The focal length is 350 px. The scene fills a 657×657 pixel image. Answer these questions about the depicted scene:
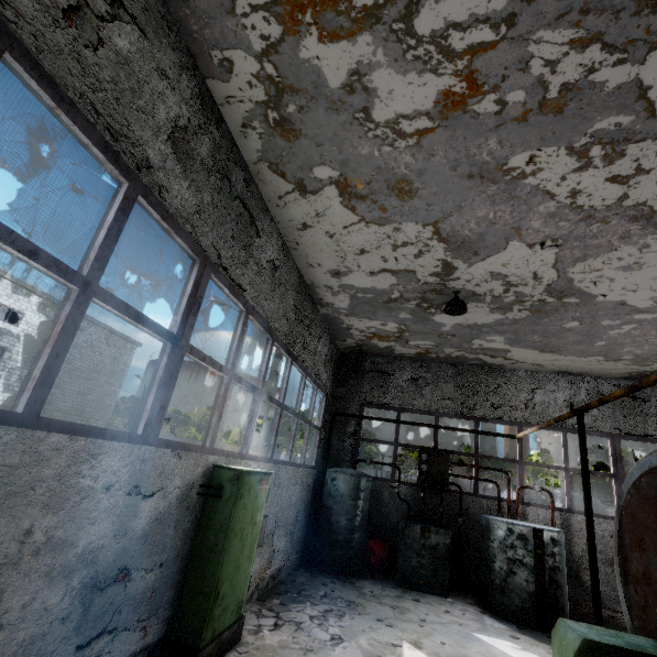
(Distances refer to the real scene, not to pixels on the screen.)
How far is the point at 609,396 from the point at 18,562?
24.9ft

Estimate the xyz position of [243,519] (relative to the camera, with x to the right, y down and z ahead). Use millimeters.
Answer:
(-1279, 2906, 5306)

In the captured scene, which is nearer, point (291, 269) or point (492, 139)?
point (492, 139)

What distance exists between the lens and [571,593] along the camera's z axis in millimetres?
9398

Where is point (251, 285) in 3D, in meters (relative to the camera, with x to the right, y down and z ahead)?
(-1.30, -0.73, 6.05)

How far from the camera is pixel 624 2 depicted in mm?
3138

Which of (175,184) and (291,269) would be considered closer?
(175,184)

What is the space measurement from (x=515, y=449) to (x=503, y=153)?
76.4m

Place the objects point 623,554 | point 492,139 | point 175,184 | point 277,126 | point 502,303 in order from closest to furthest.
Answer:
point 175,184, point 492,139, point 277,126, point 623,554, point 502,303

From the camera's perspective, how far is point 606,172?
466 centimetres

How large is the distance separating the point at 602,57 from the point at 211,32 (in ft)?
13.4

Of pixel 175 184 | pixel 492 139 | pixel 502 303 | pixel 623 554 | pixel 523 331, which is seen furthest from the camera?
pixel 523 331

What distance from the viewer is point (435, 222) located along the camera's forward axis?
6.10 meters

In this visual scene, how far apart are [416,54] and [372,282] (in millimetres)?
4852

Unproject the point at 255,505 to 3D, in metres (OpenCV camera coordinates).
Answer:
(-1.18, 2.89, 5.70)

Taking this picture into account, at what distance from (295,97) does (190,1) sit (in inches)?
52.7

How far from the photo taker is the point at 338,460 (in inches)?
474

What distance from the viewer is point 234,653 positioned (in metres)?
5.05

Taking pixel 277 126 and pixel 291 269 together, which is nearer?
pixel 277 126

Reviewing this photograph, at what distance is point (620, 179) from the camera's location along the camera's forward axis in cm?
473

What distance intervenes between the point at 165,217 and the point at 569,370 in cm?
1244

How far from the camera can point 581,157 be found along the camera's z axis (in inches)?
179

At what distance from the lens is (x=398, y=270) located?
7641mm
